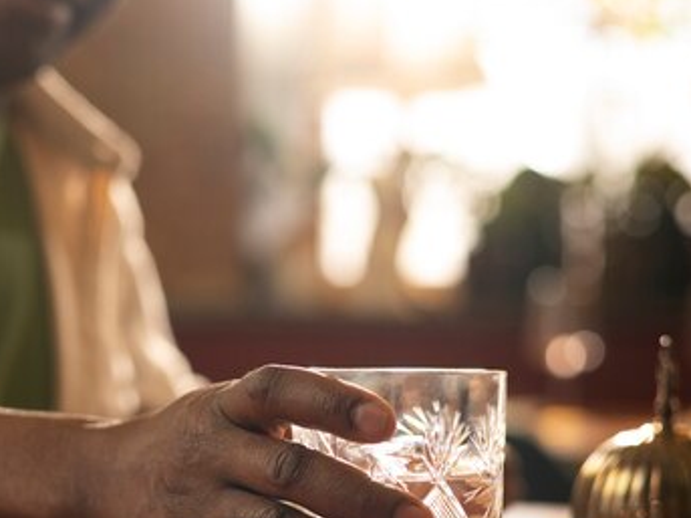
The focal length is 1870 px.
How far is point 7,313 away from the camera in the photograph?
200cm

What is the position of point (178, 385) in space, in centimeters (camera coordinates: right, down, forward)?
(-20, 15, 220)

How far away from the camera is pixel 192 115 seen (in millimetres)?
5209

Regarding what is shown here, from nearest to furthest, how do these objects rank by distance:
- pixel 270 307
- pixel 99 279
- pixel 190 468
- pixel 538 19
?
1. pixel 190 468
2. pixel 99 279
3. pixel 270 307
4. pixel 538 19

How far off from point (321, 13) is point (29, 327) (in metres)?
3.96

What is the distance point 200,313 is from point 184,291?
0.36 ft

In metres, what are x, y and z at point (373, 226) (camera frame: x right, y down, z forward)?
(0.08, -0.09, 5.48)

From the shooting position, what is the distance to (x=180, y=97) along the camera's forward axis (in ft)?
17.1

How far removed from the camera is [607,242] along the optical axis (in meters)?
5.29

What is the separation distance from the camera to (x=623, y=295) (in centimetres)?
529

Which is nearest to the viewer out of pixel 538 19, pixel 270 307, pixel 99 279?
pixel 99 279

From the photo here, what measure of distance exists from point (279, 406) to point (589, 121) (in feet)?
17.8

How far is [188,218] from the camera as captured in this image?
5.20 metres

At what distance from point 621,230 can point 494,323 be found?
17.6 inches

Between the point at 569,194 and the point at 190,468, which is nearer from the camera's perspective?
the point at 190,468

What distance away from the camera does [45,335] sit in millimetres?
2012

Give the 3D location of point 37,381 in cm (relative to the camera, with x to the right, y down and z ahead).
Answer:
(-33, 13, 201)

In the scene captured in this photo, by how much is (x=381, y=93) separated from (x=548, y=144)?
765mm

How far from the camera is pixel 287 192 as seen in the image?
18.1ft

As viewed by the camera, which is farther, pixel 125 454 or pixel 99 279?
pixel 99 279

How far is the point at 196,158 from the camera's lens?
5.19 metres

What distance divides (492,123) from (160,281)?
4.85 feet

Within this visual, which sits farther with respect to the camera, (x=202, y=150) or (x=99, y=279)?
(x=202, y=150)
